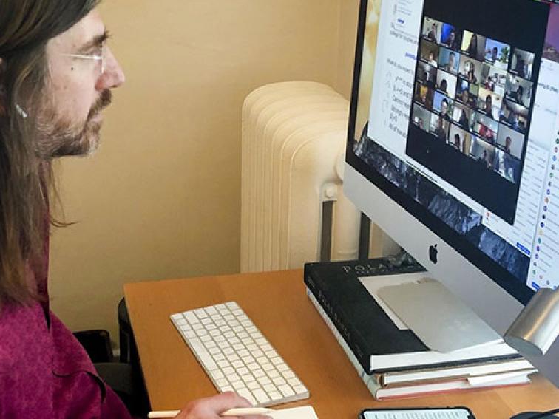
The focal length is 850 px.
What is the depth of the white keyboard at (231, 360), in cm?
119.5
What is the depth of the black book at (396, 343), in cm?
117.7
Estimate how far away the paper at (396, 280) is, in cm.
129.5
